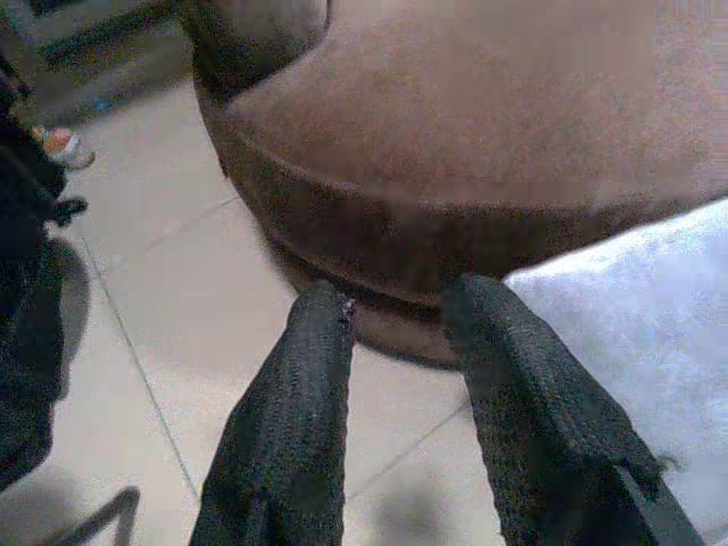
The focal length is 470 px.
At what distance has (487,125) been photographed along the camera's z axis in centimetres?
34.5

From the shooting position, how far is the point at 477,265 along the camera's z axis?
15.74 inches

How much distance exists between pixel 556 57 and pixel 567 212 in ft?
0.41

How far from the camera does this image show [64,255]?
888 mm

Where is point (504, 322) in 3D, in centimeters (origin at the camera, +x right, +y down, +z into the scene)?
(2.2, 0.7, 7.5)

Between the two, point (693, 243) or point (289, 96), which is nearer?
point (693, 243)

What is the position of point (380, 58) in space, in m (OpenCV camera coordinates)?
(0.009, -0.194, 0.402)

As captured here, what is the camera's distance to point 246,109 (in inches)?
17.20

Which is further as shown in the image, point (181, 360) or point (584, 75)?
point (181, 360)

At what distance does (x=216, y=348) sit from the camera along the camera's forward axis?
73.5cm

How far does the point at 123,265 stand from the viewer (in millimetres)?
855

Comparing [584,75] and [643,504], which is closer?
[643,504]

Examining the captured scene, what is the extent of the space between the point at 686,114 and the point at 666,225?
0.335 ft

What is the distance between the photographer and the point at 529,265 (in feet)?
1.28

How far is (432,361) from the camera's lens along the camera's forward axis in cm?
66.4

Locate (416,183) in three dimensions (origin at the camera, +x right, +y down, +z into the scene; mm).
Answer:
(36, -73, 354)

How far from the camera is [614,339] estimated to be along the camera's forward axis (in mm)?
279

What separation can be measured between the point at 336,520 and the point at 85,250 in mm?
988

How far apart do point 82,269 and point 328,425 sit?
0.96 meters

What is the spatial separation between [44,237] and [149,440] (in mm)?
393

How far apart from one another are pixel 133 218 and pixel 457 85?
0.78 meters

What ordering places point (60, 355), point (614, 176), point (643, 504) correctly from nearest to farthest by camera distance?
point (643, 504), point (614, 176), point (60, 355)

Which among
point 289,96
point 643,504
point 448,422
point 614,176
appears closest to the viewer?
point 643,504
